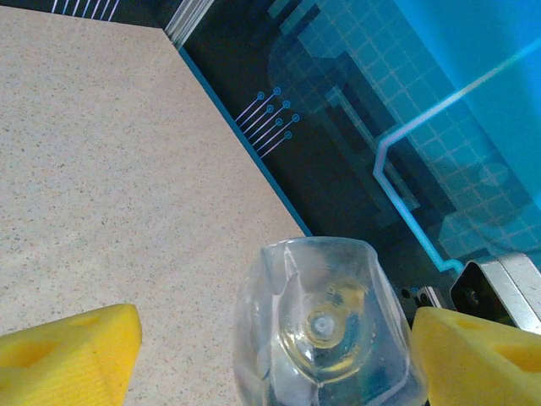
The sideways correction needed to align the end effector with the bottle is 13 millimetres to the right.
